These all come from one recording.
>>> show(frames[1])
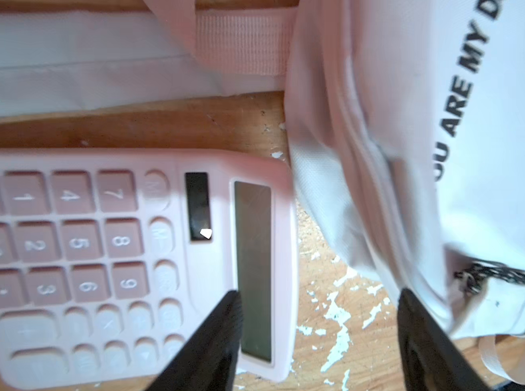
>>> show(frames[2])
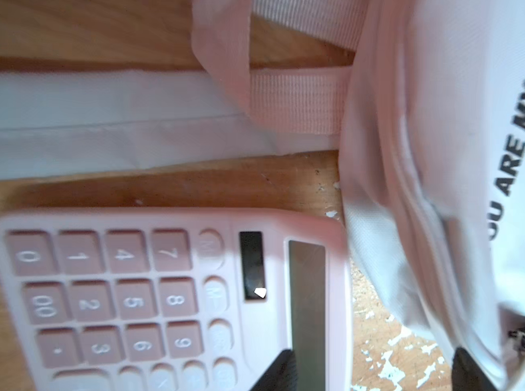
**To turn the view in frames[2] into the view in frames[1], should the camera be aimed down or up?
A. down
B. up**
A. down

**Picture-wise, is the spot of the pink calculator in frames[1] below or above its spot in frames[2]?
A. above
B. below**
A. above

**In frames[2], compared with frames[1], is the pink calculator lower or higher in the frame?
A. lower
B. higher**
A. lower

